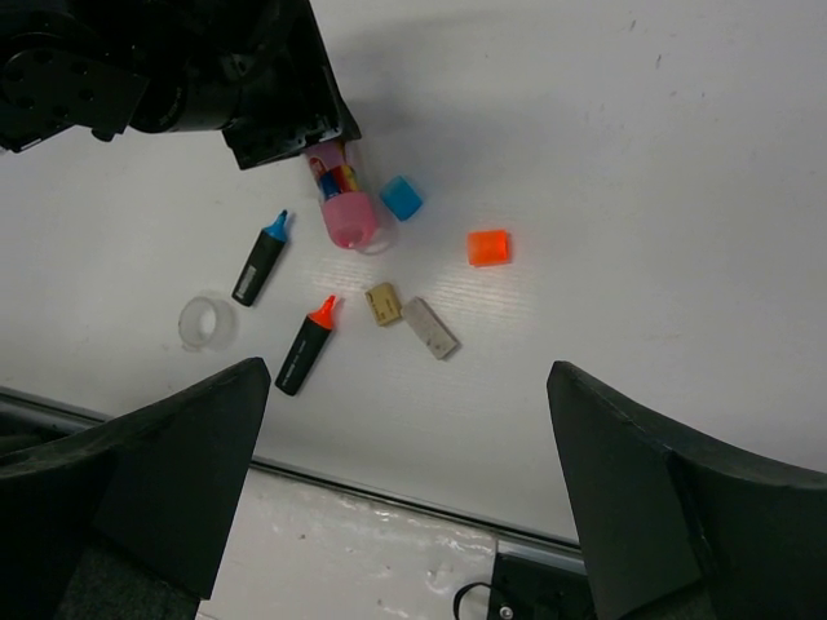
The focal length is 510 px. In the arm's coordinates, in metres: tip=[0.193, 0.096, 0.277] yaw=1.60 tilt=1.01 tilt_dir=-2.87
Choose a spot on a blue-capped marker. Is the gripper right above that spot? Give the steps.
Blue-capped marker: pixel (272, 242)
Going straight down, the gripper lands at: (539, 361)
Gap right in the image ≈ -0.239 m
Gap up in the image ≈ 0.108 m
Image right, in the arm's axes = (cos(yaw), sin(yaw)) = (cos(1.60), sin(1.60)) = (-0.029, 1.000)
Image up, in the arm's axes = (-sin(yaw), cos(yaw)) = (-1.000, -0.029)
Move = gap right × image right + gap up × image up = -0.239 × (-0.029, 1.000) + 0.108 × (-1.000, -0.029) = (-0.101, -0.242) m
Target = tip + move = (0.193, 0.096) + (-0.101, -0.242) = (0.092, -0.146) m
Distance to move = √((-0.101)² + (-0.242)²) = 0.262 m
Lined up (within 0.02 m)? 0.262 ≥ 0.02, so no
